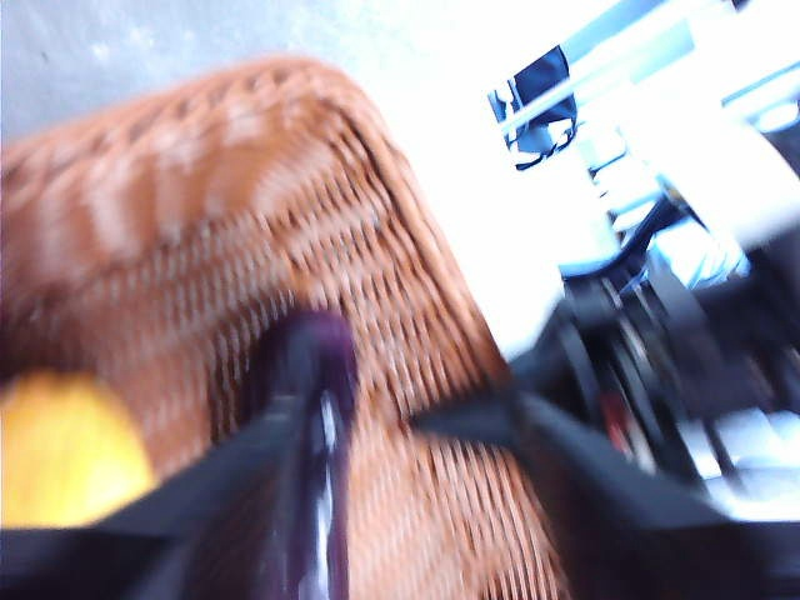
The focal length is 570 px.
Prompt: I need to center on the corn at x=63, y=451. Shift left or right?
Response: Left.

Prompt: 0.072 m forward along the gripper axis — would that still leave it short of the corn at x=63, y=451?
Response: No.

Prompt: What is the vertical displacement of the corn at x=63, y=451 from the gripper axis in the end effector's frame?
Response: 0.035 m down.

